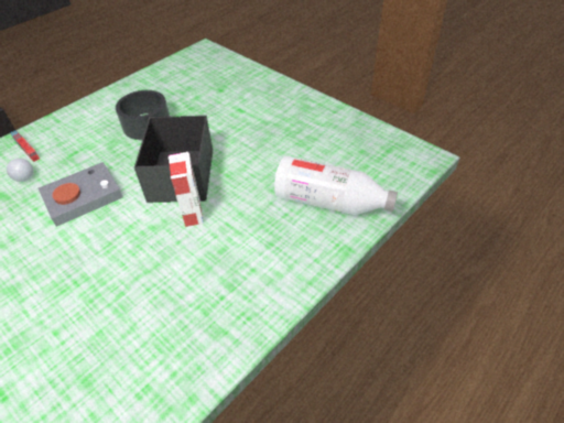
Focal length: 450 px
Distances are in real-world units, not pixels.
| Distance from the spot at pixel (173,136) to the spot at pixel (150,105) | 13.9 cm |
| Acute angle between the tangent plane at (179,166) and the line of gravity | 90° |
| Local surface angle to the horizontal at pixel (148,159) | 90° |
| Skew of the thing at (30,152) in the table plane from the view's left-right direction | 46° |
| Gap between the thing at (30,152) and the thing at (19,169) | 2.1 cm |
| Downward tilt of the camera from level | 48° |
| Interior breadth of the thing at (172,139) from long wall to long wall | 9.1 cm |
